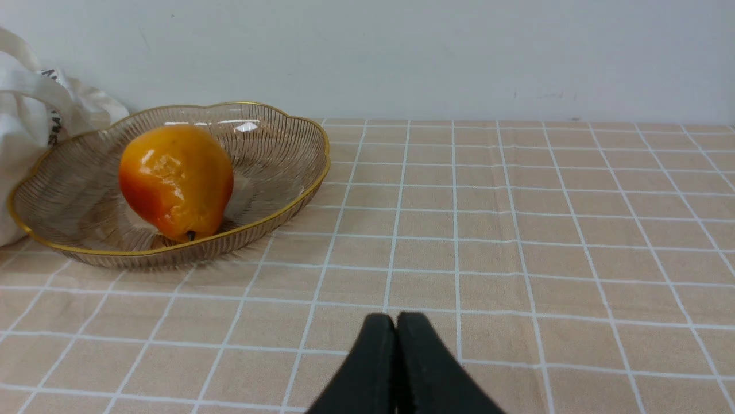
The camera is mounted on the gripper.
how far away is point column 566, row 219 from the camera in this shot

Roughly 416 millimetres

How much farther from the camera is point column 654, row 48 than point column 109, row 271?

Roughly 134 millimetres

depth of point column 354, row 274

Roughly 368 millimetres

Which is the closer of the two, point column 237, row 358 or point column 435, row 43?

Point column 237, row 358

